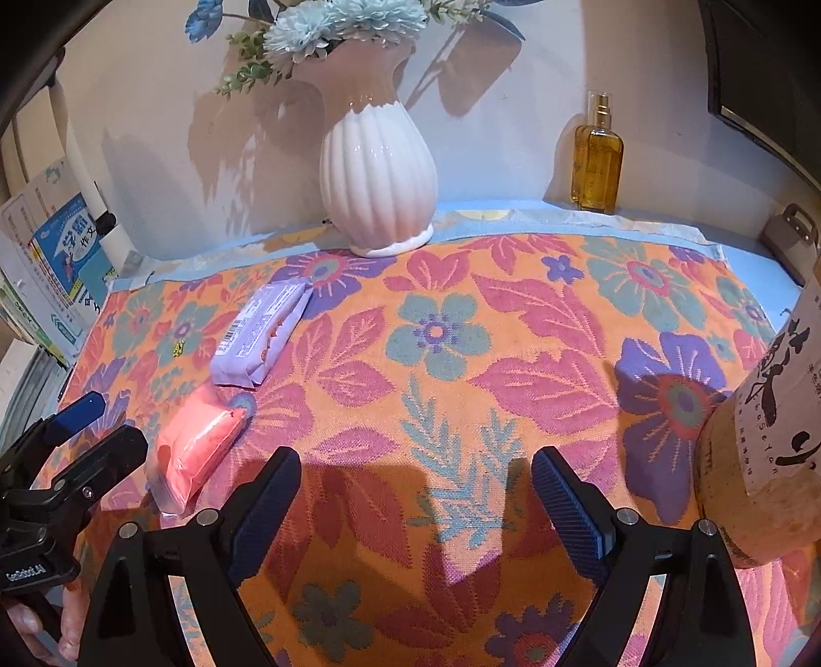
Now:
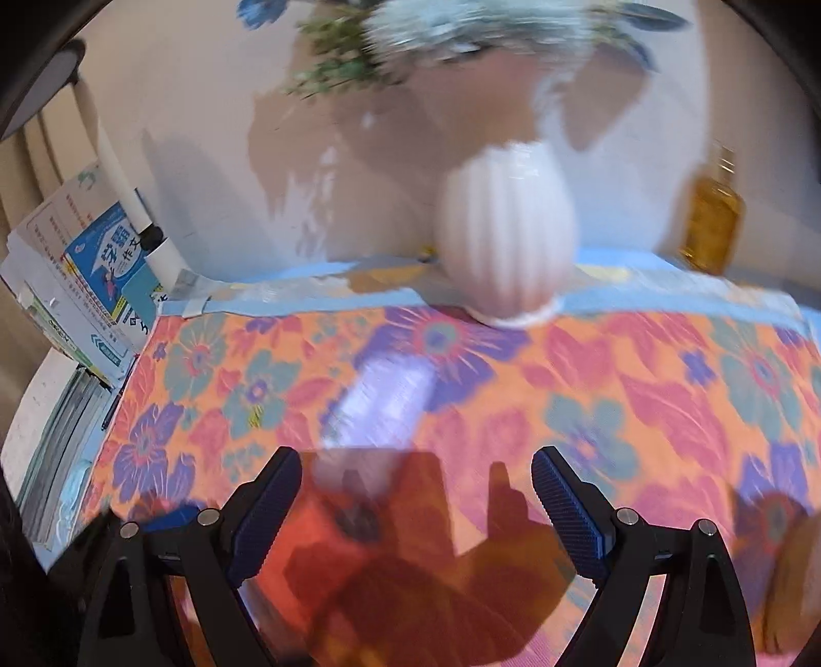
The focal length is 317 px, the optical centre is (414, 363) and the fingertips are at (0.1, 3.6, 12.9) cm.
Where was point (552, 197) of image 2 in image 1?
[406, 143]
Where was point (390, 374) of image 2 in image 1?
[274, 290]
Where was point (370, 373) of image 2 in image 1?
[261, 292]
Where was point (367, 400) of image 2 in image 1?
[254, 308]
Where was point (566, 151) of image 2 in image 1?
[444, 118]
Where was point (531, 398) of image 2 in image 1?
[389, 299]
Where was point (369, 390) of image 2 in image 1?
[257, 301]
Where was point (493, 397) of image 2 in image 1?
[357, 302]
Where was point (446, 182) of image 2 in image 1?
[323, 146]
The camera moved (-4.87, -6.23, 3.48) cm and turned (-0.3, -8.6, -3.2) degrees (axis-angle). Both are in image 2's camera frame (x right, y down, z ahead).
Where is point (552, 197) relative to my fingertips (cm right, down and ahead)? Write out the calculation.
In image 1: (406, 143)
Lens distortion: too large to triangulate
Estimated depth ≈ 14.2 cm
Right of the camera ≈ 7.5 cm
Down from the camera ≈ -9.0 cm
From the fingertips = (right, down, depth) - fingertips = (7.5, -9.0, 14.2) - (0.1, 3.6, 12.9) = (7.4, -12.6, 1.3) cm
Would closing now pinch that exact spot? no
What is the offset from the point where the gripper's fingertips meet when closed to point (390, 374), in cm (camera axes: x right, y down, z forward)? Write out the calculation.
In image 1: (274, 290)
Lens distortion: too large to triangulate
Estimated depth ≈ 17.7 cm
Right of the camera = (x - centre x) * depth / focal length = (390 - 414) * 17.7 / 317 = -1.3 cm
Down from the camera = (y - centre y) * depth / focal length = (374 - 363) * 17.7 / 317 = 0.6 cm
From the fingertips = (right, down, depth) - fingertips = (-1.3, 0.6, 17.7) - (0.1, 3.6, 12.9) = (-1.4, -3.0, 4.8) cm
Would closing now pinch that exact spot? no
